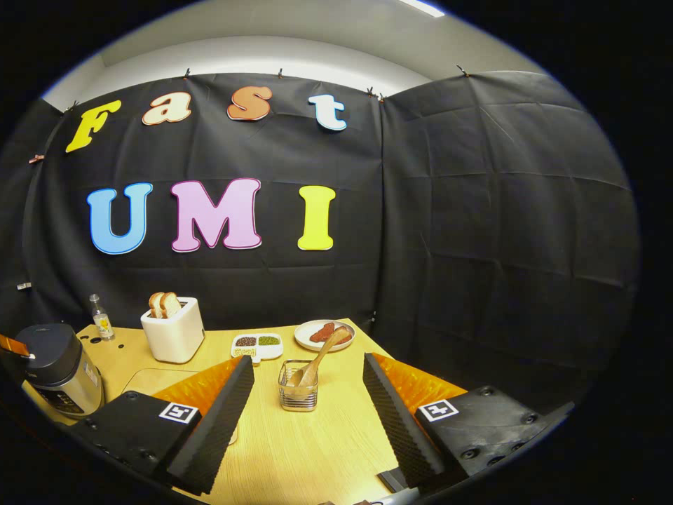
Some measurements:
The range from the camera to the white toaster at (174, 330) is 438 millimeters.
The camera is separated from the divided seasoning dish at (256, 344) by 612 millimeters.
Between the spot at pixel (352, 350) and the wooden spoon at (322, 356), the lens is nearest to the wooden spoon at (322, 356).
The spot at pixel (398, 142) lies at roughly 1094 millimeters from the camera.
Seen from the camera, the spot at pixel (385, 179) lies at a depth of 1173 millimeters.
The spot at pixel (344, 290) has a depth from the camera of 1095 millimeters.
